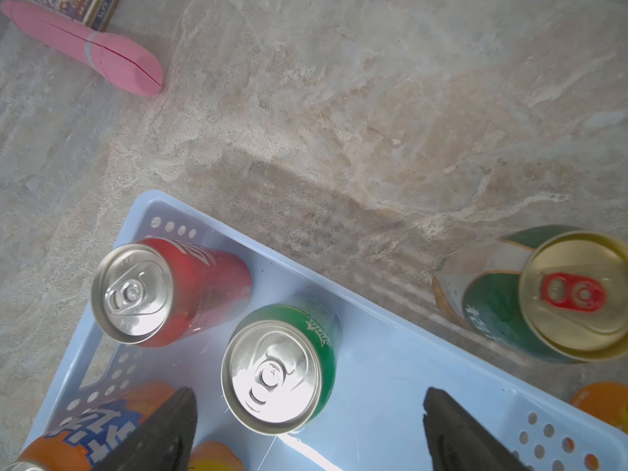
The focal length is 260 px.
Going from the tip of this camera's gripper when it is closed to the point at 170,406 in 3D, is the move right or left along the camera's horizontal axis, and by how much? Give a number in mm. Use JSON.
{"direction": "left", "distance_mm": 42}

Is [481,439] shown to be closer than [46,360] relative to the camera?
Yes

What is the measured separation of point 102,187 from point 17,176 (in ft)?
0.416

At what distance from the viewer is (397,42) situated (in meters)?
0.274

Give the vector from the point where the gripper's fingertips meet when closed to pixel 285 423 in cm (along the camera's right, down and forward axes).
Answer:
(-1.4, 3.6, 4.1)

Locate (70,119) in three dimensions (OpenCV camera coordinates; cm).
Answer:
(-30.0, -13.2, 32.7)

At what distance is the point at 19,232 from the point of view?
0.316m

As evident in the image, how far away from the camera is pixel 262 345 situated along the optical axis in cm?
13.9

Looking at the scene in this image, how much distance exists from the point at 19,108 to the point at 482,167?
0.549 m

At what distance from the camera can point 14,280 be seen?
30.8cm

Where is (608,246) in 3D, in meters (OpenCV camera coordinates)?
(0.136, 0.005, 0.124)

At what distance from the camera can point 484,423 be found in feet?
0.703

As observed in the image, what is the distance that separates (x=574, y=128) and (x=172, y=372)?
16.86 inches

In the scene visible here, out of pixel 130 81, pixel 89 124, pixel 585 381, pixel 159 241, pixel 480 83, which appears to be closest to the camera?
pixel 159 241

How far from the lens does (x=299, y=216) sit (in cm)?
26.5

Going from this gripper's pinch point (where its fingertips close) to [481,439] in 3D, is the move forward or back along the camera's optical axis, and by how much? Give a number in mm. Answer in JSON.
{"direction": "back", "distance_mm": 25}

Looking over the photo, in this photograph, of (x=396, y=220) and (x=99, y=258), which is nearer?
(x=396, y=220)

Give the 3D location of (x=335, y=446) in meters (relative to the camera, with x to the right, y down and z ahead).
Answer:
(0.019, 0.177, 0.229)

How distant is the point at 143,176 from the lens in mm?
300

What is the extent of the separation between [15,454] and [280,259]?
39.2 cm

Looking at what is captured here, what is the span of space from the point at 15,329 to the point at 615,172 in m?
0.626

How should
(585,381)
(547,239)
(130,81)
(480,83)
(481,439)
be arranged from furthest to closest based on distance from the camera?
(130,81)
(480,83)
(585,381)
(547,239)
(481,439)

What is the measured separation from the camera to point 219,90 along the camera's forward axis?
0.300 m

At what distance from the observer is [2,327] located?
0.301m

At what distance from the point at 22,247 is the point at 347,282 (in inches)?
15.40

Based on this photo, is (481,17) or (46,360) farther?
(46,360)

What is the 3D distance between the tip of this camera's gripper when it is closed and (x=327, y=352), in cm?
5.0
